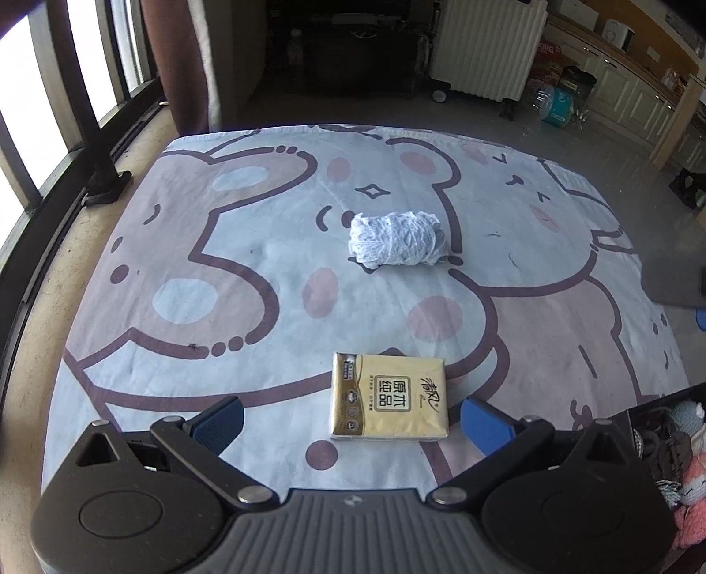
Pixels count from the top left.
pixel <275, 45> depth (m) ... 0.758
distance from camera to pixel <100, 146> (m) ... 0.349
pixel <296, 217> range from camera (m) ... 0.310
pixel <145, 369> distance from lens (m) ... 0.224
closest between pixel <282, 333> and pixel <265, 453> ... pixel <265, 453>
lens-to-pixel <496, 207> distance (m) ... 0.348
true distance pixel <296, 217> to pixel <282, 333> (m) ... 0.129
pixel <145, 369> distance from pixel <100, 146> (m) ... 0.413
